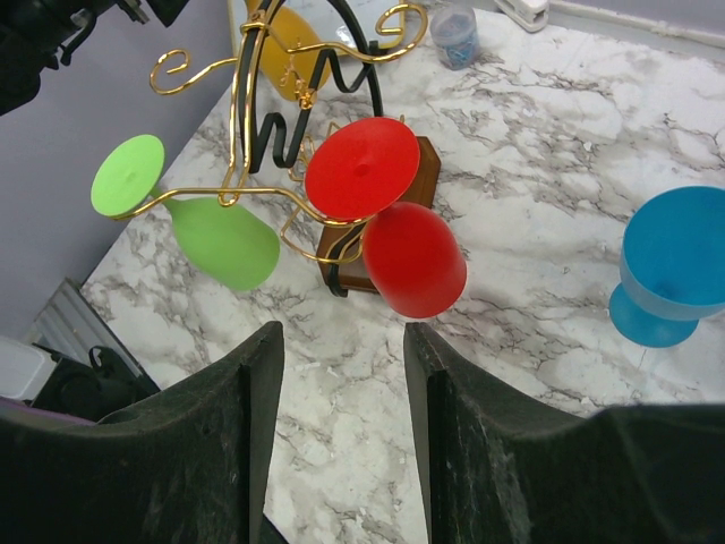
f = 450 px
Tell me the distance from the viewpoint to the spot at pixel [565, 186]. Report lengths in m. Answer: approx. 0.498 m
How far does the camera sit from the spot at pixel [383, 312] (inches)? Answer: approx. 21.0 in
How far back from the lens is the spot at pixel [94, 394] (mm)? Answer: approx. 556 mm
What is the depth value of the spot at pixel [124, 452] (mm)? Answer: approx. 48 mm
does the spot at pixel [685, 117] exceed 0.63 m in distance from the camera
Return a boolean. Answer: false
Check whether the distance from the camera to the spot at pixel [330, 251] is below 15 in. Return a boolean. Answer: false
